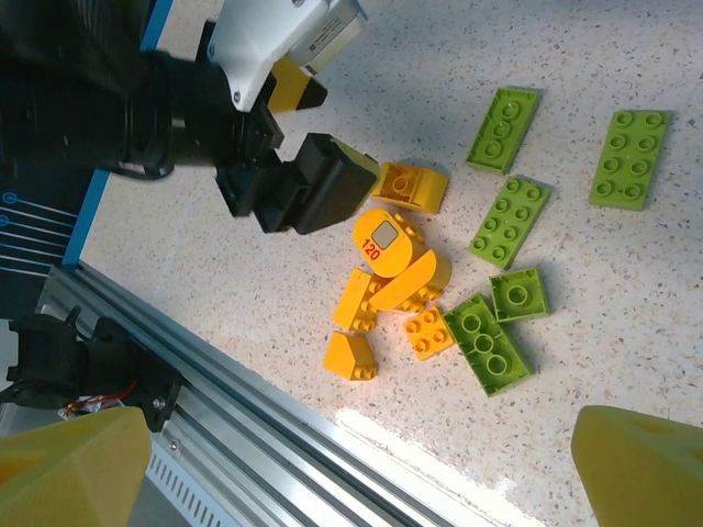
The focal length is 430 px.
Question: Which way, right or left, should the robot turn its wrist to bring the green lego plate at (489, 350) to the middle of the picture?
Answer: right

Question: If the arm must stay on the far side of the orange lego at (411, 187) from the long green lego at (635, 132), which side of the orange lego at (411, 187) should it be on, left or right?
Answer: left

